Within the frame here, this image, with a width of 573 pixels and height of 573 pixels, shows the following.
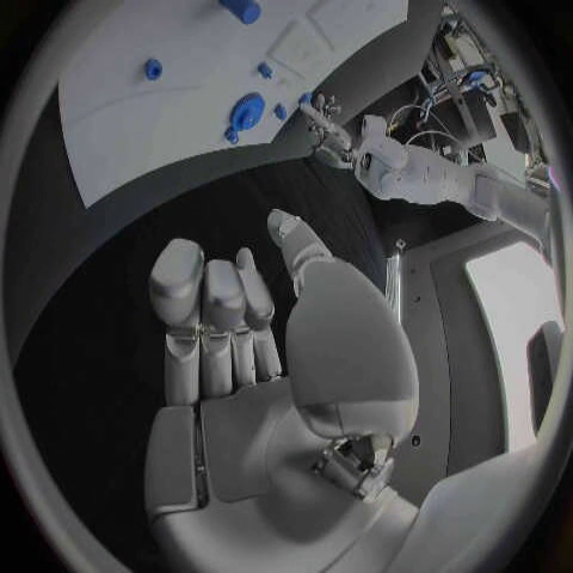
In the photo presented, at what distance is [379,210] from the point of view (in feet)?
7.863

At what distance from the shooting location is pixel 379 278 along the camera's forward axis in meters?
2.252

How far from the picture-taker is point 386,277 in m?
2.526

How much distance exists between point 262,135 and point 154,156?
9.18 inches

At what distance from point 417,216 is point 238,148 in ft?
9.540

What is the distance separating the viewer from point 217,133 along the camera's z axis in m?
0.202

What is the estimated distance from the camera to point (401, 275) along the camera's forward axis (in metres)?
2.169

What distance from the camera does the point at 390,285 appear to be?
89.02 inches

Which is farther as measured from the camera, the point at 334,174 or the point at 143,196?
the point at 334,174

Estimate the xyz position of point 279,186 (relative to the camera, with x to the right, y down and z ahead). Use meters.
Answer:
(-0.013, -0.505, 0.955)

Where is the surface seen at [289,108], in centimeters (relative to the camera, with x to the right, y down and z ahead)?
(1.5, -29.1, 25.4)

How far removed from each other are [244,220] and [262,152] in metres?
0.392

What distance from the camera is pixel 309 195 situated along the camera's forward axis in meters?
1.190

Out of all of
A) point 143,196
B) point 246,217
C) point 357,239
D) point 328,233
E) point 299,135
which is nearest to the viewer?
point 143,196

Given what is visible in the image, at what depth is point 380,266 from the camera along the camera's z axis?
2376mm

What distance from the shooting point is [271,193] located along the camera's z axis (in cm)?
89.6

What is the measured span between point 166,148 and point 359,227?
2.152 meters

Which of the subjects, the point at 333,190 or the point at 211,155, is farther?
the point at 333,190

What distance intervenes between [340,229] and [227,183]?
46.01 inches

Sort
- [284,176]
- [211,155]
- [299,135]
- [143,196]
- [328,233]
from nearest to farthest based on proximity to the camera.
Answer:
1. [143,196]
2. [211,155]
3. [299,135]
4. [284,176]
5. [328,233]

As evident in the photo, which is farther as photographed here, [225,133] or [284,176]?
[284,176]

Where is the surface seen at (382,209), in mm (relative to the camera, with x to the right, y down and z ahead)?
(1728, -1050, 2345)

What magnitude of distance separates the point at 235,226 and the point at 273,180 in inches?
15.82
